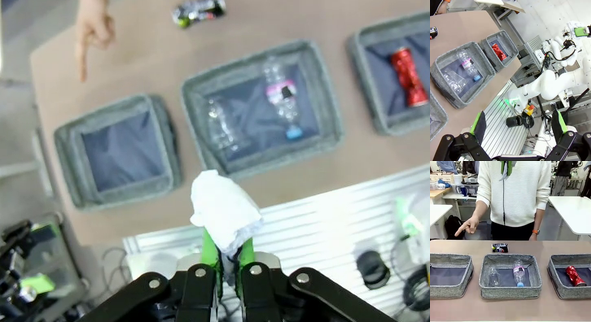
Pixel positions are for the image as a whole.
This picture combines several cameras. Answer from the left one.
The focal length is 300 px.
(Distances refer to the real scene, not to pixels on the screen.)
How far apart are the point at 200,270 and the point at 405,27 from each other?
690 millimetres

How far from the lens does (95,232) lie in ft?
2.524

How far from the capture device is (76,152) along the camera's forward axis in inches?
28.72

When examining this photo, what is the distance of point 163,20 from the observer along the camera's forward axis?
652 millimetres

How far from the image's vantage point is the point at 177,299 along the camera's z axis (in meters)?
0.098

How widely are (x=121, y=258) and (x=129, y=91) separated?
1.416 meters

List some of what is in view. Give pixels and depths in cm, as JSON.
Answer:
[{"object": "bench", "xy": [157, 66], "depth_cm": 67.0}, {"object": "crumpled white paper ball", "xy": [224, 207], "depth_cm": 12.5}]

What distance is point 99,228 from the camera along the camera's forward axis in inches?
30.10

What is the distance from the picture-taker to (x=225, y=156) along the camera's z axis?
2.145 feet

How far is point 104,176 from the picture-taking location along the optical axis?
731 millimetres

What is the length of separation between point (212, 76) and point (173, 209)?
1.069 feet

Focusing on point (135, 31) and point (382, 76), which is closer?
point (382, 76)

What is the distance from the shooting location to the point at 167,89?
672 millimetres

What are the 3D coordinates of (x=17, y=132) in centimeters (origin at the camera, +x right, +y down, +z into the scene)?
(-145.2, -20.9, 185.5)

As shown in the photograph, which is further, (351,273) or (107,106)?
(351,273)

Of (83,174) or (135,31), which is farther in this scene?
(83,174)

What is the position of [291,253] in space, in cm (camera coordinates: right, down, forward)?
(21.9, 26.7, 81.1)

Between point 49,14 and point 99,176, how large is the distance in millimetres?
1653
